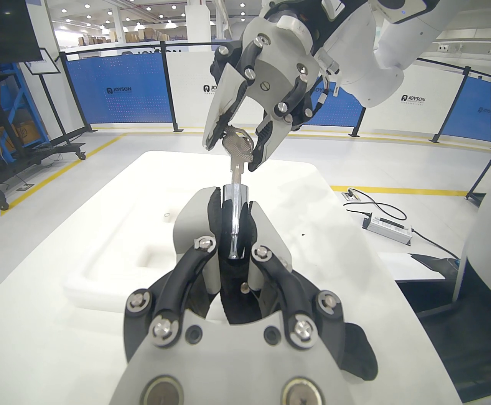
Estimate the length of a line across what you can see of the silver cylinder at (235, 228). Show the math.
True size: about 5.0 cm
Endpoints: (235, 183), (235, 259)
Size in the image = 259 - 183 = 76 px
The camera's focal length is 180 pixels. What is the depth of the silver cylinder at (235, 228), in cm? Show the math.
Depth = focal length * true size / size in the image = 180 * 5.0 / 76 = 11.8 cm
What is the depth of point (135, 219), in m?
0.315
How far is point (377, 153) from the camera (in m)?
2.318
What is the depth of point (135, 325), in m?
0.062
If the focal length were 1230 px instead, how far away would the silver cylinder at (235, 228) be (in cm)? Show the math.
Depth = focal length * true size / size in the image = 1230 * 5.0 / 76 = 80.9 cm
